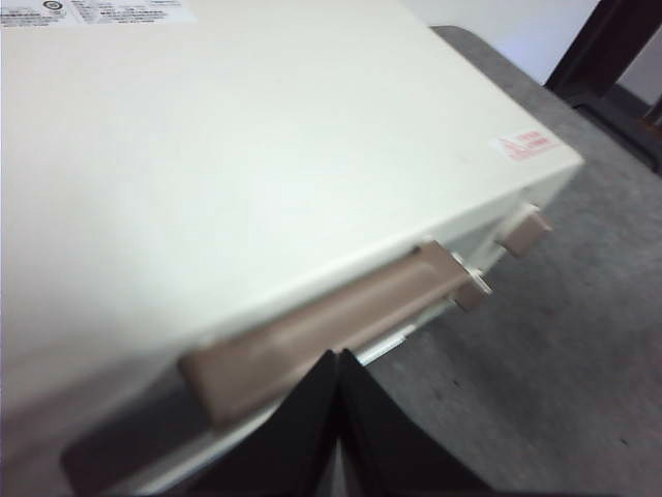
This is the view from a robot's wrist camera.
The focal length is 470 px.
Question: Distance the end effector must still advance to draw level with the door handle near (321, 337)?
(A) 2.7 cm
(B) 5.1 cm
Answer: B

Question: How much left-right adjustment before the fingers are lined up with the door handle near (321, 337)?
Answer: 0.8 cm left

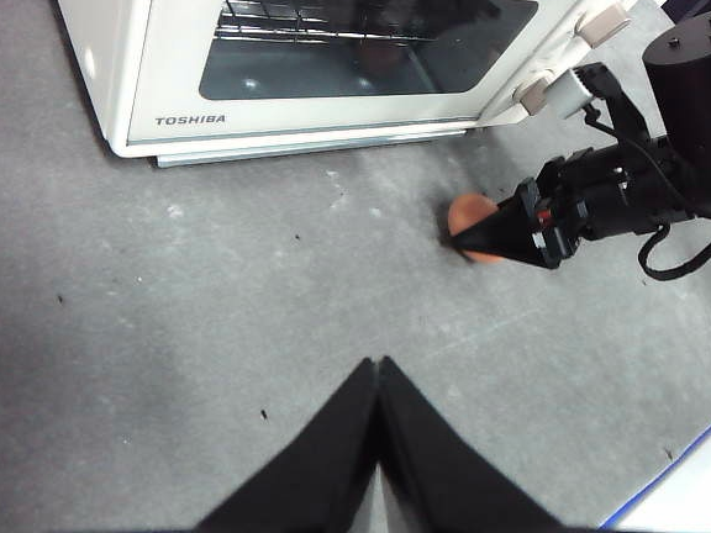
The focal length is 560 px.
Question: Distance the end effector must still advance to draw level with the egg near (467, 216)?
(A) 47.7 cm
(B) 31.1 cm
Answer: B

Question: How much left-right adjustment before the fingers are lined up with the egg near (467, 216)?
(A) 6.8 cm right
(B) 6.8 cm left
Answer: A

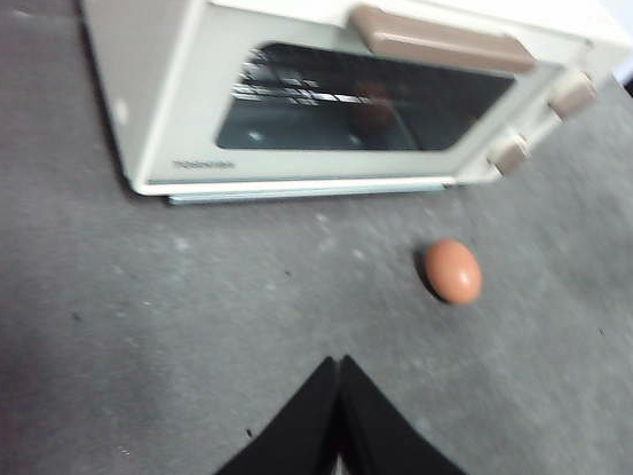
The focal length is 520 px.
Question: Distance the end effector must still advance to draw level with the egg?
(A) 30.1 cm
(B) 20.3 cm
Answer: A

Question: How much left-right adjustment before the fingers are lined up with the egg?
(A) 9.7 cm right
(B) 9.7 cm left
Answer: A

